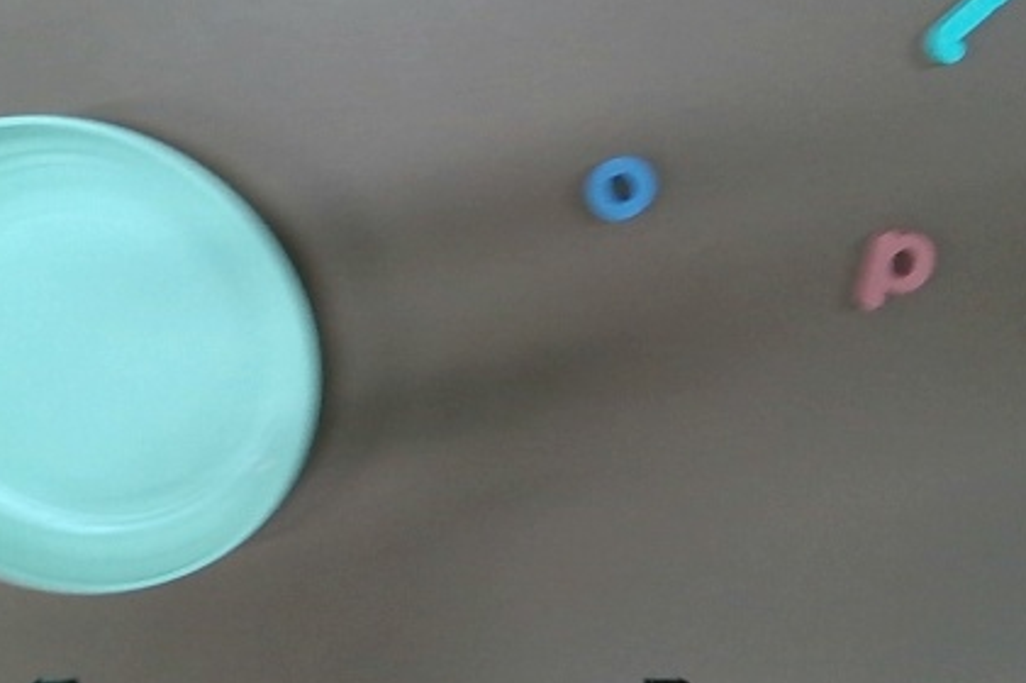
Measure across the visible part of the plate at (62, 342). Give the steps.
Actual size: about 19.6 cm
Opposite edges: (60, 118), (60, 591)
Size in pixels = 591 - 118 = 473 px
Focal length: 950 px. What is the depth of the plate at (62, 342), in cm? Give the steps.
Distance = focal length * actual size / size in pixels = 950 * 19.6 / 473 = 39.4 cm
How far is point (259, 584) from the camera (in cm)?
42.9
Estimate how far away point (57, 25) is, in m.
0.356
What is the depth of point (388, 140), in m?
0.370
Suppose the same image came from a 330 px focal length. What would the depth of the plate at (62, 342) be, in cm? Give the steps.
Distance = focal length * actual size / size in pixels = 330 * 19.6 / 473 = 13.7 cm
